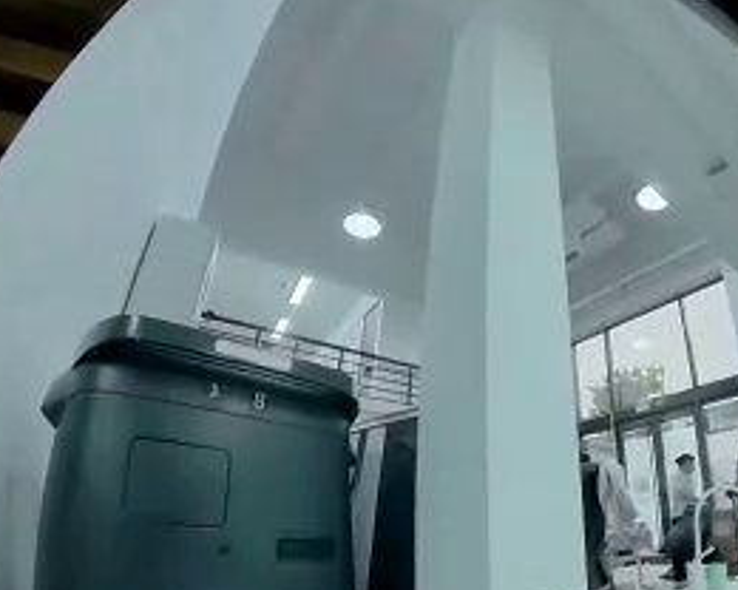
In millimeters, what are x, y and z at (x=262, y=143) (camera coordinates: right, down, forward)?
(-856, -1174, 3589)

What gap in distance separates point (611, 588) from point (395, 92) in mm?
3188

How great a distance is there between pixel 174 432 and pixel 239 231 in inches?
163.06

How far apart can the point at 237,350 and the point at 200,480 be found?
0.212 meters

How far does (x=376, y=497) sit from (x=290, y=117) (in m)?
2.958

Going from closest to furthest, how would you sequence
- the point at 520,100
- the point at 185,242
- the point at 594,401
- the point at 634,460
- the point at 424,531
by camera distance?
the point at 424,531, the point at 520,100, the point at 185,242, the point at 634,460, the point at 594,401

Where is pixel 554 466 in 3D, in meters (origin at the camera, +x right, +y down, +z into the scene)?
(0.293, 0.282, 0.622)

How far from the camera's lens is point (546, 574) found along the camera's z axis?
20.59 inches

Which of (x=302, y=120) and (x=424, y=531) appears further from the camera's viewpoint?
(x=302, y=120)

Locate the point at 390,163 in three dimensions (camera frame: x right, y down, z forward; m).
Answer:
(0.134, -1.040, 3.539)

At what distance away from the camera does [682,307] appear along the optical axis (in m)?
5.105

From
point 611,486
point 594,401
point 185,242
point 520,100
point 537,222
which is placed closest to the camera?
point 537,222

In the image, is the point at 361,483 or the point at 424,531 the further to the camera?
the point at 361,483

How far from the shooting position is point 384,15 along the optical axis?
8.259 ft

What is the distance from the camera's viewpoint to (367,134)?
3.344 metres

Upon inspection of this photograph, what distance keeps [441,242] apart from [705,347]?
222.30 inches

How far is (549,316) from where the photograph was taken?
30.43 inches

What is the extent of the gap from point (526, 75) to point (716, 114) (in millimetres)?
1367

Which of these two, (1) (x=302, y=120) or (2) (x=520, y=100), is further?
(1) (x=302, y=120)

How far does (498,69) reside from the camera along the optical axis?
109.6cm

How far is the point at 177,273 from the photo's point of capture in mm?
1872

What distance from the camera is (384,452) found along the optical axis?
3.634ft

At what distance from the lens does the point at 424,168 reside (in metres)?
3.497
